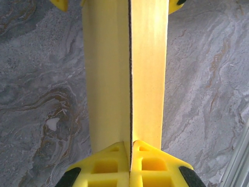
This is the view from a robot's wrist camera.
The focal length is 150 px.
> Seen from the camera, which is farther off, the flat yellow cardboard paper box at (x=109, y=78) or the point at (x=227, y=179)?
the point at (x=227, y=179)
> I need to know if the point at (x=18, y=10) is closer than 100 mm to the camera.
no
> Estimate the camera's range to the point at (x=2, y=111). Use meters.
0.227 m
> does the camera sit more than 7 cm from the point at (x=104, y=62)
yes
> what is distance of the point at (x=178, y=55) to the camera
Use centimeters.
22.9 cm
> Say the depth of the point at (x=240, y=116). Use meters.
0.245 m
